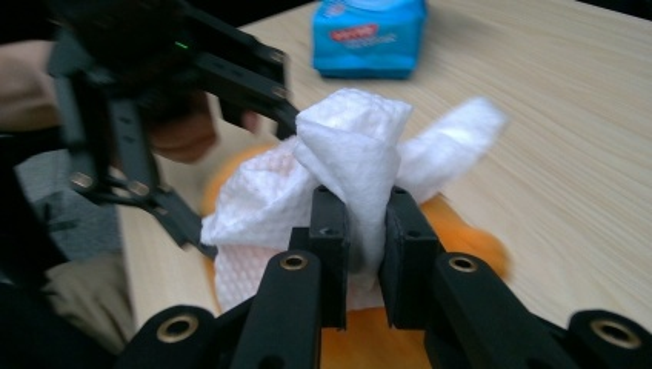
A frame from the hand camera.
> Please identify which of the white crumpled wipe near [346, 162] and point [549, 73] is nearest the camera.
white crumpled wipe near [346, 162]
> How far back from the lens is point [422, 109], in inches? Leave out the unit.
12.9
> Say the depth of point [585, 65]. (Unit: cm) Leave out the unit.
34.6
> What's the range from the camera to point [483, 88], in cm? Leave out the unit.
34.0
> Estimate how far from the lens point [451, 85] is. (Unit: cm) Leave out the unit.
35.0
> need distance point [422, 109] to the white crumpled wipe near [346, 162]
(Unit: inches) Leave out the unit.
10.5
